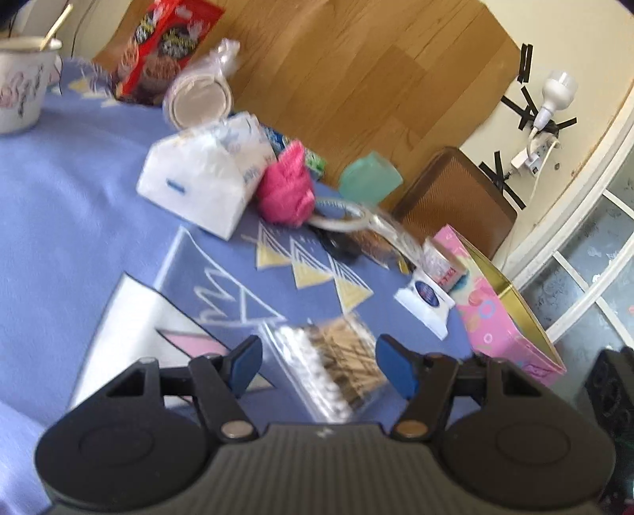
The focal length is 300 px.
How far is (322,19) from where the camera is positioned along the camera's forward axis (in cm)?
37.8

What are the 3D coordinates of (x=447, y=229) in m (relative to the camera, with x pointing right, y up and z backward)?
(0.239, 0.082, -0.535)

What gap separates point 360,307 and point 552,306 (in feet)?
2.355

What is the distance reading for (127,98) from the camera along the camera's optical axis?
29.8cm

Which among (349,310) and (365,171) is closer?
(349,310)

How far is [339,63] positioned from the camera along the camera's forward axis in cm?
43.8

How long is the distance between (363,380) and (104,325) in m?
0.149

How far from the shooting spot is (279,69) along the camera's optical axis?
0.436 m

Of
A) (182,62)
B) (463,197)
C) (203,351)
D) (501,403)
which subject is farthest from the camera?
(463,197)

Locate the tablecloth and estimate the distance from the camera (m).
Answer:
(79,198), 0.149 m

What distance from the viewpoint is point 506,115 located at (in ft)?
1.690

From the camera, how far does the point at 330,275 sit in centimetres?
28.0

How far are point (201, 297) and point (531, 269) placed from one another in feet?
2.983

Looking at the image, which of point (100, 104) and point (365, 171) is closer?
point (100, 104)

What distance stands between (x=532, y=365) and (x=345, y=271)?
346 mm

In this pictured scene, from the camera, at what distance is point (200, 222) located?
0.681ft

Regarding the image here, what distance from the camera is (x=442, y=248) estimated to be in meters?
0.446

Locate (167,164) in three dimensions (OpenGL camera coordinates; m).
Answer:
(-0.113, 0.077, -0.180)
